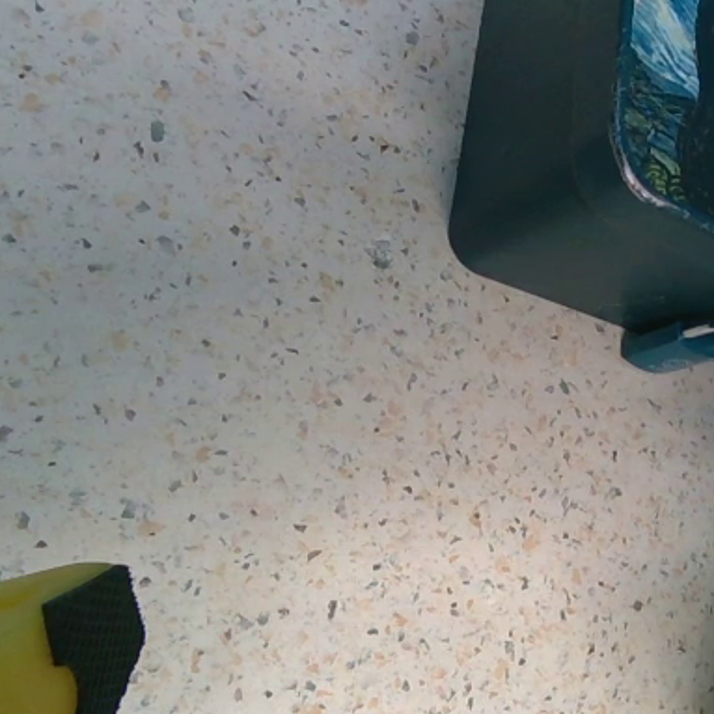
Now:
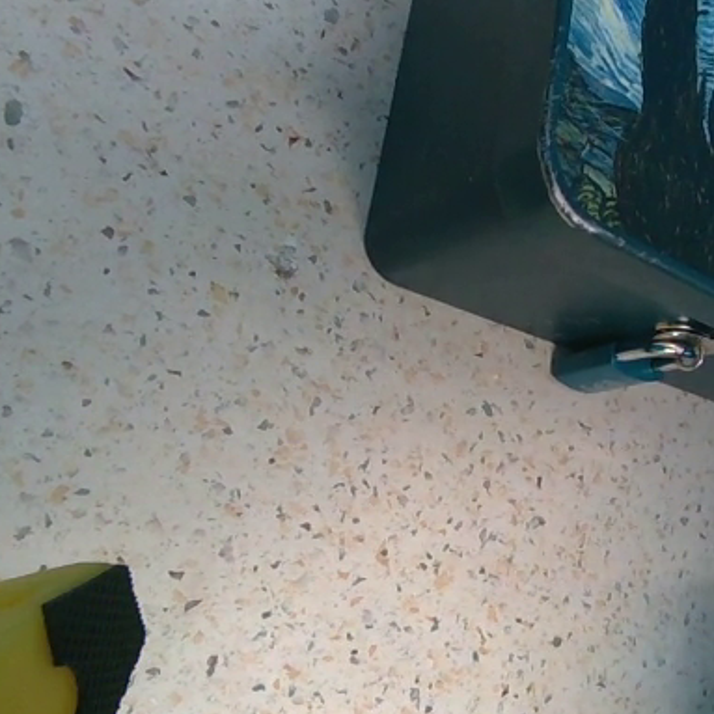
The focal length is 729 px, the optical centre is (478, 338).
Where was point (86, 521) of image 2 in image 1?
[225, 477]
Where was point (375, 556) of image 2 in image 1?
[469, 518]
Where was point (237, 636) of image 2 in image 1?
[352, 585]
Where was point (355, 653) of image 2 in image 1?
[454, 606]
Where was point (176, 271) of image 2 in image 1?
[290, 263]
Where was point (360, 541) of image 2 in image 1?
[456, 504]
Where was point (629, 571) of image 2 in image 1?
[703, 542]
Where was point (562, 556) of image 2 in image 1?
[638, 525]
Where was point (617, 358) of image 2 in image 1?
[684, 336]
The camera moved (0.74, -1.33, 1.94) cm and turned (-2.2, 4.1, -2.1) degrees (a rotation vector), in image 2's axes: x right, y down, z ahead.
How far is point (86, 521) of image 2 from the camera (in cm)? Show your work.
In image 1: (225, 477)
Lens distortion: small
With the camera's turn undone = (225, 477) rotated by (2.2, -4.1, 2.1) degrees = (162, 441)
Parallax in y = 441 − 521 = -80 px
Pixels from centre = 441 − 338 = 103 px
Depth = (focal length × move down − pixels from centre × move ahead) ÷ parallax = (729 × (-1.33) − 103 × 1.94) ÷ (-80) = (-969.57 − 199.82) ÷ (-80) = -1169.39 ÷ (-80) = 14.6 cm
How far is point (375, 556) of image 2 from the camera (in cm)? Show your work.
In image 1: (469, 518)
Lens distortion: small
With the camera's turn undone = (469, 518) rotated by (2.2, -4.1, 2.1) degrees = (411, 488)
Parallax in y = 488 − 556 = -68 px
Pixels from centre = 488 − 338 = 150 px
Depth = (focal length × move down − pixels from centre × move ahead) ÷ parallax = (729 × (-1.33) − 150 × 1.94) ÷ (-68) = (-969.57 − 291) ÷ (-68) = -1260.57 ÷ (-68) = 18.5 cm
